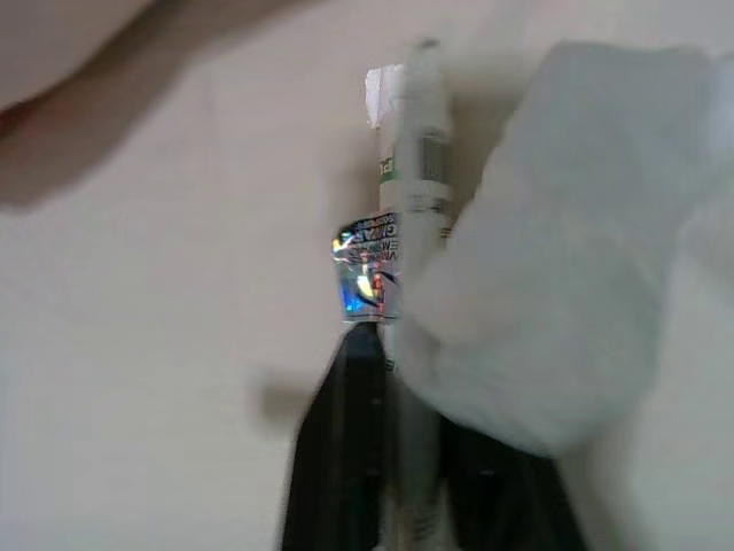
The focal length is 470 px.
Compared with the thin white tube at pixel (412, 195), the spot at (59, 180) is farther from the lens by 0.07 meters.
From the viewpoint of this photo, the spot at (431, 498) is 0.07 meters away.
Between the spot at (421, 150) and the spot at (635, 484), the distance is 0.07 meters.
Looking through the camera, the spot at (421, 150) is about 0.09 meters away.
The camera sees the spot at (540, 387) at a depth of 0.07 meters.
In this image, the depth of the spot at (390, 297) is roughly 0.09 meters.
